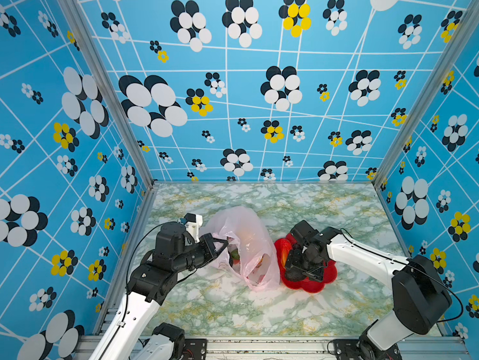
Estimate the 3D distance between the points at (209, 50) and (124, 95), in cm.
37.4
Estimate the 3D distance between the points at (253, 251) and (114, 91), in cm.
79.5
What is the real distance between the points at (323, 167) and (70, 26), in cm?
110.2
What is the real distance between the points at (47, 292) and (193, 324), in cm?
43.2
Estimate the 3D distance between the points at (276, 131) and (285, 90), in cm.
18.4
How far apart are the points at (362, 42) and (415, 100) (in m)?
0.333
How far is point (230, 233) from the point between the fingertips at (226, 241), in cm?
7.0
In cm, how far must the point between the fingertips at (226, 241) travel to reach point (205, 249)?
10.3
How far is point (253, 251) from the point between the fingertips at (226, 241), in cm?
15.4
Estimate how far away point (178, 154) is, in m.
1.143
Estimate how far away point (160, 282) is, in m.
0.490
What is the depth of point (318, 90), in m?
0.912
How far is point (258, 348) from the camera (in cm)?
77.0
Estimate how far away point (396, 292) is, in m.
0.462
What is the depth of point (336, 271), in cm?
87.2
